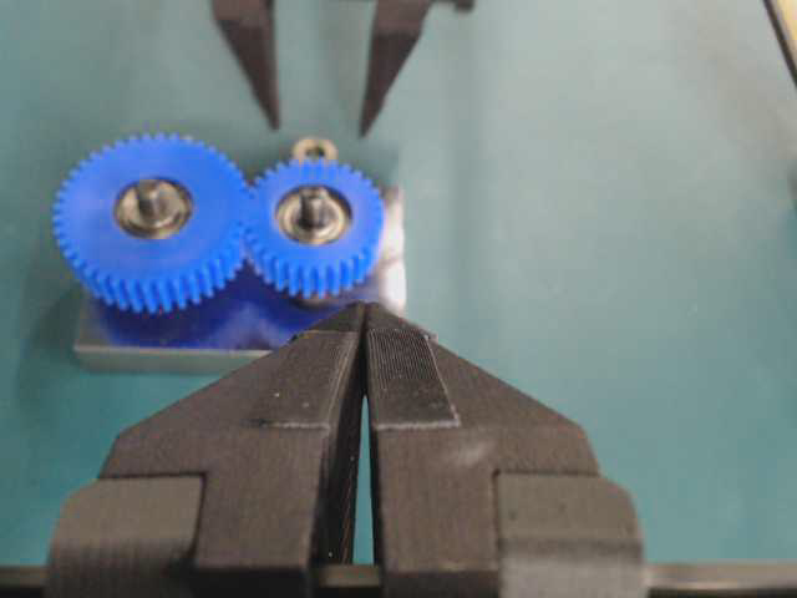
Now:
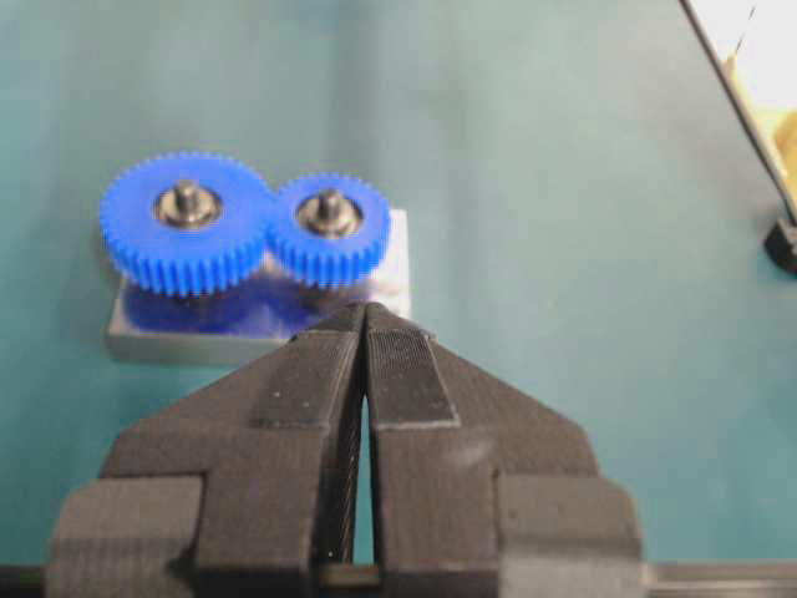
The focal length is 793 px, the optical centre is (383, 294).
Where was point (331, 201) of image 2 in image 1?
[315, 203]
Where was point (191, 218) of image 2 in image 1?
[158, 224]
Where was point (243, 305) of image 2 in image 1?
[222, 315]
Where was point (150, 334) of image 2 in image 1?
[120, 350]
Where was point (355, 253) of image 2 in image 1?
[343, 262]
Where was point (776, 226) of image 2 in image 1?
out of view
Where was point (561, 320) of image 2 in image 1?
[574, 309]
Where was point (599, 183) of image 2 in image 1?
[621, 135]
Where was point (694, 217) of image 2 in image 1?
[726, 175]
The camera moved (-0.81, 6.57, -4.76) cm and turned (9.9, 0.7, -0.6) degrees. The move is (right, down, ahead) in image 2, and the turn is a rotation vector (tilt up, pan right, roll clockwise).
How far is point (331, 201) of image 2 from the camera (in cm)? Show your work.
Match in image 1: (315, 203)
Lens distortion: small
Without the rotation = (315, 203) rotated by (-9.9, -0.7, 0.6) degrees = (306, 340)
Shift in y = 340 - 201 = 139 px
Pixels from centre = 340 - 294 = 46 px
Depth = (focal length × move down - pixels from centre × move ahead) / shift = (793 × 6.57 - 46 × (-4.76)) / 139 = (5210.01 - (-218.96)) / 139 = 5428.97 / 139 = 39.1 cm
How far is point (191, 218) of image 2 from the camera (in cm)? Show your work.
Match in image 1: (158, 224)
Lens distortion: small
Without the rotation = (158, 224) rotated by (-9.9, -0.7, 0.6) degrees = (148, 359)
Shift in y = 359 - 218 = 141 px
Pixels from centre = 359 - 294 = 65 px
Depth = (focal length × move down - pixels from centre × move ahead) / shift = (793 × 6.57 - 65 × (-4.76)) / 141 = (5210.01 - (-309.4)) / 141 = 5519.41 / 141 = 39.1 cm
